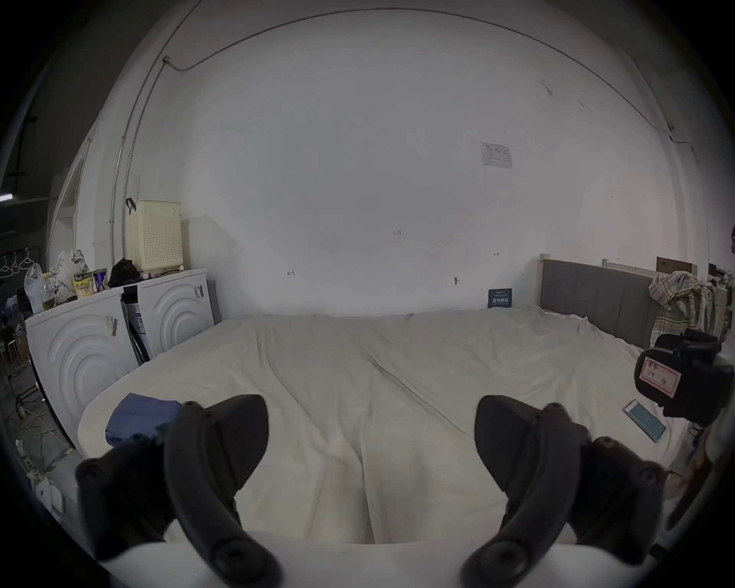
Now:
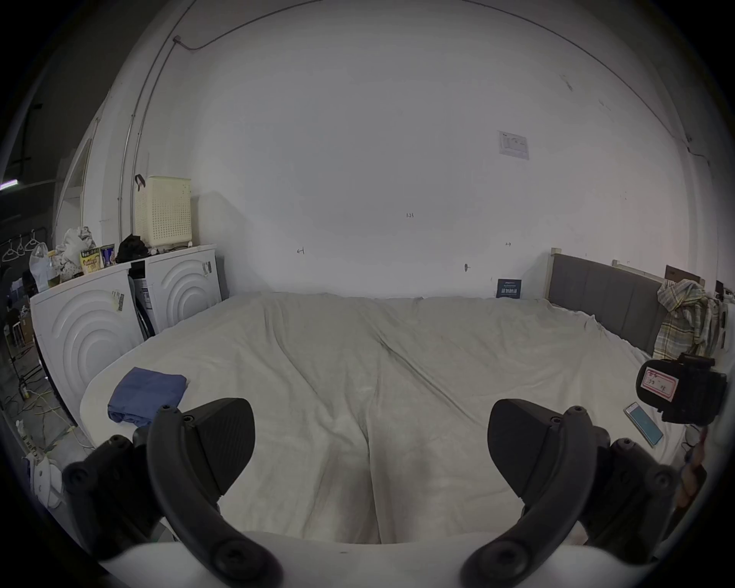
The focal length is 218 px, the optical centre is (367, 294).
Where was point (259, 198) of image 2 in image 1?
[248, 221]
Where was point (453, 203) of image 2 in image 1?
[439, 218]
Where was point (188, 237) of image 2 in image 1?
[180, 261]
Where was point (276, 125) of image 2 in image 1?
[262, 148]
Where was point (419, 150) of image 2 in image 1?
[403, 167]
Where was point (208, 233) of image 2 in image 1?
[199, 257]
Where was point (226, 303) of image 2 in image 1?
[219, 327]
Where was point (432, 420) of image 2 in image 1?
[426, 437]
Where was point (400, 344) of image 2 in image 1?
[392, 363]
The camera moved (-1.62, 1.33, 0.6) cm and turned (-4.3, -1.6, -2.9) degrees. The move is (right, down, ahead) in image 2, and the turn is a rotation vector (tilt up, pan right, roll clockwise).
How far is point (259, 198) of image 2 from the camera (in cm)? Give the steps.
Match in image 1: (248, 221)
Lens distortion: too large to triangulate
Estimated depth ≈ 119.4 cm
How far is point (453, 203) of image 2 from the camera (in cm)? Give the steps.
Match in image 1: (439, 218)
Lens distortion: too large to triangulate
Estimated depth ≈ 109.3 cm
